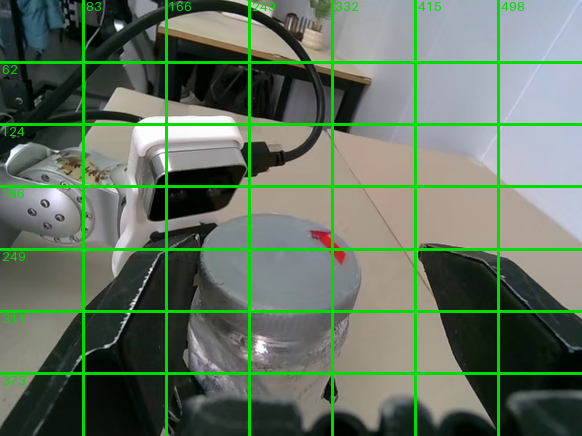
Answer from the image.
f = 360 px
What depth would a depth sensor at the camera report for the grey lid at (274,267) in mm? 95 millimeters
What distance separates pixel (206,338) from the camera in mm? 105 millimeters
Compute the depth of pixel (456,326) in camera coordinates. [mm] 84 millimeters
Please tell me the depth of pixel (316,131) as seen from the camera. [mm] 215 millimeters
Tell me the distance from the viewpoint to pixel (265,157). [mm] 188 millimeters
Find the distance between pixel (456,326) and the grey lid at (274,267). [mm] 47 millimeters
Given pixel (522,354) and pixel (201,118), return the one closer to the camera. Pixel (522,354)
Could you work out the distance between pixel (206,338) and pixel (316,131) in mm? 147 millimeters
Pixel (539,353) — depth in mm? 60 millimeters
